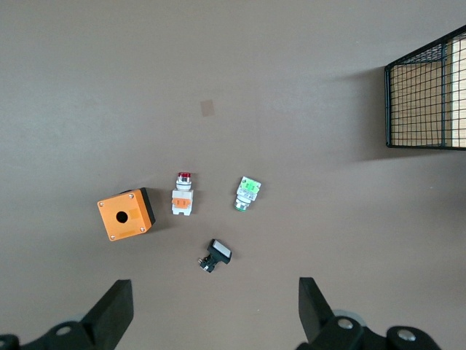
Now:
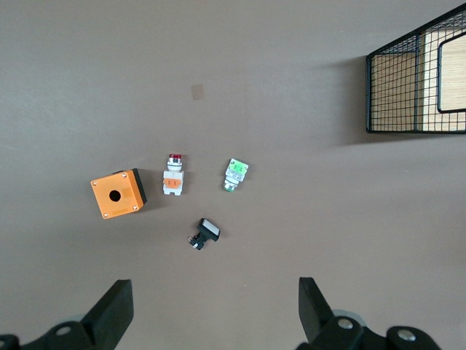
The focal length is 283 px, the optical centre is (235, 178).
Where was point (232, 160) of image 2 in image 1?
[244, 178]
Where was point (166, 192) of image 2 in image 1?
[175, 212]
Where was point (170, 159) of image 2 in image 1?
[179, 178]
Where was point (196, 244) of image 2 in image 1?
[206, 266]
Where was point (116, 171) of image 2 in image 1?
[123, 191]
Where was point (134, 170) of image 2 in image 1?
[142, 189]
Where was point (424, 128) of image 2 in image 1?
[454, 144]
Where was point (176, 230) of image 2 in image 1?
[186, 252]
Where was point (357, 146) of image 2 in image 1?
[377, 162]
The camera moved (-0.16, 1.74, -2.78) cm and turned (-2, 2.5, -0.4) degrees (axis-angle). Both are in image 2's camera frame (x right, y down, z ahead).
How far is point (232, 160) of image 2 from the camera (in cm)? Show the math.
Same point in image 1: (244, 178)
Lens distortion: small
With the camera's turn undone = (244, 178) rotated by (2, -2.5, 0.4) degrees = (232, 168)
Disparity in y = 168 − 160 = 8 px, too small to triangulate
Depth by eye ≈ 57.0 cm
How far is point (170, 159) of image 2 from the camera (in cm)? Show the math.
Same point in image 1: (179, 178)
Lens distortion: small
With the camera's turn undone = (179, 178) rotated by (2, -2.5, 0.4) degrees = (166, 168)
Disparity in y = 168 − 159 = 9 px, too small to triangulate
Depth by eye ≈ 56.8 cm
